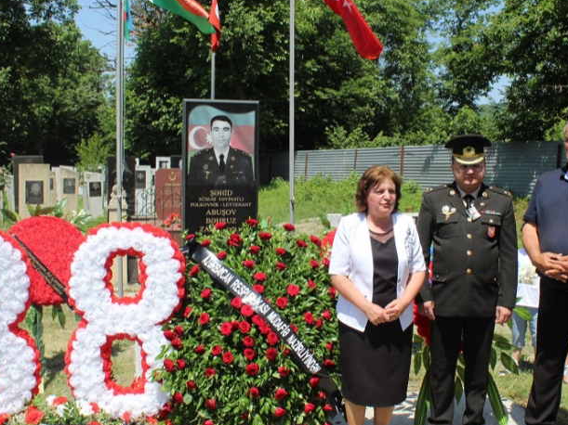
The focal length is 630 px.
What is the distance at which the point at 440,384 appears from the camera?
399 cm

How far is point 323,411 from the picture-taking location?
3788mm

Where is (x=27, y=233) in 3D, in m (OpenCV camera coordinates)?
(-1.85, 0.15, 4.51)

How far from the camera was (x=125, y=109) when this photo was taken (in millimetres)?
27959

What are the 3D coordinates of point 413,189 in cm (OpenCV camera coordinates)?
(451, -80, 2236)

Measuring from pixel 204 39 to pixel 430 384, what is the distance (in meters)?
23.8

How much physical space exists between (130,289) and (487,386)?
6.20m

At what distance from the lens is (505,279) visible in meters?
3.85

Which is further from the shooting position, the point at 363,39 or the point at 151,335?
the point at 363,39

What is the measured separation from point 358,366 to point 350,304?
13.3 inches

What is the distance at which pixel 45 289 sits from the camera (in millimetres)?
4516

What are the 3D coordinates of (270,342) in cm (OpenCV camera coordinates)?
(-8, 75, 368)

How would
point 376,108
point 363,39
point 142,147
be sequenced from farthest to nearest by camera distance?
point 376,108
point 142,147
point 363,39

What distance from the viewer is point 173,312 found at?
12.4 feet

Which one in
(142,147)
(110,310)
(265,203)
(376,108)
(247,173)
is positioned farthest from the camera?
(376,108)

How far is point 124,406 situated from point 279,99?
83.3 feet

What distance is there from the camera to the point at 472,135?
12.4 feet

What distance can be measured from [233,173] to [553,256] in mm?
3314

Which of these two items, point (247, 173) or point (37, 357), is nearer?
point (37, 357)

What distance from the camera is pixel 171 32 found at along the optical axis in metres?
27.9

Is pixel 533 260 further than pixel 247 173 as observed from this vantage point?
No

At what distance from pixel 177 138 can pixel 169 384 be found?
83.4 ft

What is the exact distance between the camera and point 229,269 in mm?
3785
